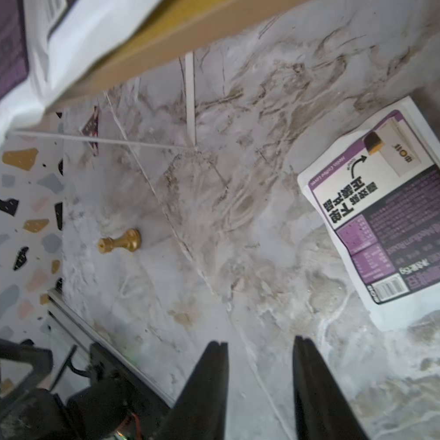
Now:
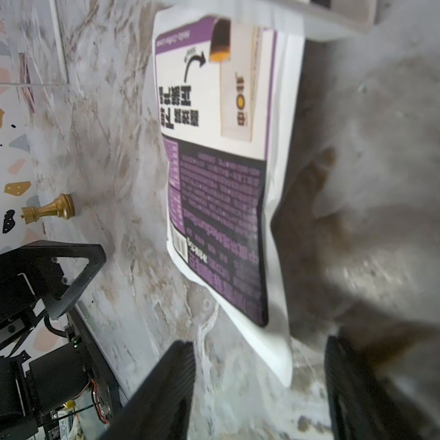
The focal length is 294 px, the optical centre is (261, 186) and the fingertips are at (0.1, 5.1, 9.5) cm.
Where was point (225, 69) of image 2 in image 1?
[384, 149]
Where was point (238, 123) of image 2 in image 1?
[407, 162]
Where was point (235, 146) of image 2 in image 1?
[412, 173]
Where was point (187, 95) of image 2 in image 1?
[359, 182]
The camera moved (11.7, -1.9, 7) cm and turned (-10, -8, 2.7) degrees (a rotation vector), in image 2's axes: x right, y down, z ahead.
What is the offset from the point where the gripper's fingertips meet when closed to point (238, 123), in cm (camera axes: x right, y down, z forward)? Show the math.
Same point in image 1: (407, 162)
Lens distortion: small
Corrected for the turn = (407, 162) rotated by (10, 8, -2.7) degrees = (466, 96)
Disparity in x = 466 − 238 = 228 px
Pixels from centre = 466 − 261 = 205 px
Depth = (focal length × move right − pixels from centre × move ahead) / disparity = (294 × 11.7 − 205 × 7) / 228 = (3439.8 − 1435) / 228 = 2004.8 / 228 = 8.8 cm
Right of the camera = (x − centre x) × depth / focal length = (238 − 261) × 8.8 / 294 = -0.7 cm
Down from the camera = (y − centre y) × depth / focal length = (123 − 186) × 8.8 / 294 = -1.9 cm
From the fingertips = (right, down, depth) − fingertips = (-0.7, -1.9, 8.8) − (0.1, 5.1, 9.5) = (-0.8, -7.0, -0.7) cm
Between the fingers? no
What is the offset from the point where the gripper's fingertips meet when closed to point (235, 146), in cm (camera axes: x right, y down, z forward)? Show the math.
Same point in image 1: (412, 173)
Lens distortion: small
Corrected for the turn = (412, 173) rotated by (10, 8, -2.7) degrees = (471, 108)
Disparity in x = 471 − 235 = 236 px
Pixels from centre = 471 − 261 = 210 px
Depth = (focal length × move right − pixels from centre × move ahead) / disparity = (294 × 11.7 − 210 × 7) / 236 = (3439.8 − 1470) / 236 = 1969.8 / 236 = 8.3 cm
Right of the camera = (x − centre x) × depth / focal length = (235 − 261) × 8.3 / 294 = -0.7 cm
Down from the camera = (y − centre y) × depth / focal length = (146 − 186) × 8.3 / 294 = -1.1 cm
From the fingertips = (right, down, depth) − fingertips = (-0.7, -1.1, 8.3) − (0.1, 5.1, 9.5) = (-0.8, -6.2, -1.2) cm
Between the fingers? no
